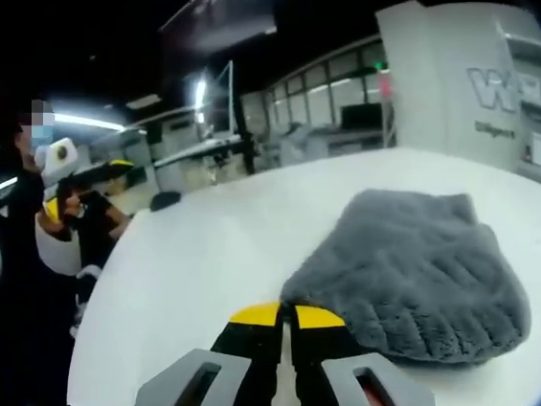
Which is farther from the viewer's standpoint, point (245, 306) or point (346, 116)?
point (346, 116)

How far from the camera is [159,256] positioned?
0.270m

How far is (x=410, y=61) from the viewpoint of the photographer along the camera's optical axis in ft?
5.020

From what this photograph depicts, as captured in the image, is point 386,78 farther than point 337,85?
No

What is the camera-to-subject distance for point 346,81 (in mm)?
3316

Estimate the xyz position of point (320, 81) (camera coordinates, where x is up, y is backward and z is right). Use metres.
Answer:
(2.728, -3.882, 1.076)

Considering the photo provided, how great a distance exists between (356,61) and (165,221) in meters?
4.090

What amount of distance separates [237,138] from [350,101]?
12.371 feet

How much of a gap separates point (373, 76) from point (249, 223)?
3.774 meters

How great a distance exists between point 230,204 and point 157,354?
334 mm

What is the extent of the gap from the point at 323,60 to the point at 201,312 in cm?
480.5

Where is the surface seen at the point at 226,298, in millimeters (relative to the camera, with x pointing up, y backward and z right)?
(-93, -182, -44)

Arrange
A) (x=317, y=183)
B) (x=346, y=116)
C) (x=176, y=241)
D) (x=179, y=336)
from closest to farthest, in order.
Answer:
(x=179, y=336) < (x=176, y=241) < (x=317, y=183) < (x=346, y=116)

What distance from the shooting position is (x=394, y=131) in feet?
7.036

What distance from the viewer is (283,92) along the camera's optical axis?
5.067 m

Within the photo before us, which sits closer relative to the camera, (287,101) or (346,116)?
(346,116)

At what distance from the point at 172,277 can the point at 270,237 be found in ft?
0.464

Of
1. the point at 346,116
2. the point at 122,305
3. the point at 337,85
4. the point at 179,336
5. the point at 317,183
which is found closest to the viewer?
the point at 179,336

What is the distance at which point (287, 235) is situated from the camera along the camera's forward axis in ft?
0.903

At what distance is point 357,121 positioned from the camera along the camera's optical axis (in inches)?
100.31

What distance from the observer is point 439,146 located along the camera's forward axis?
1.665m

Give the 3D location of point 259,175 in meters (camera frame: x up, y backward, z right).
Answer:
(0.083, -0.618, -0.032)

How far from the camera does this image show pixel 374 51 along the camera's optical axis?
7.948ft
